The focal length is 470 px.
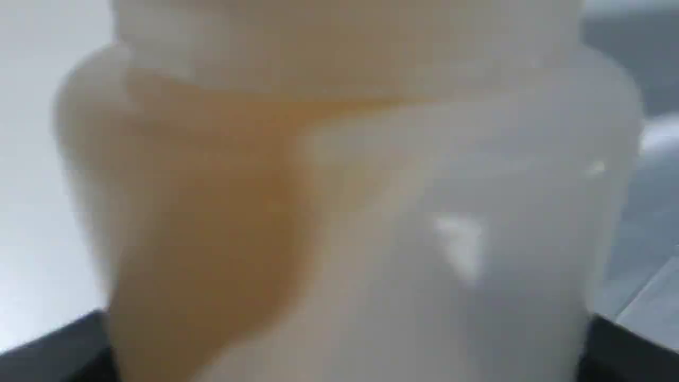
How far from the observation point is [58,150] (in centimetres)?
28.0

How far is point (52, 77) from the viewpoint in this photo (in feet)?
0.82
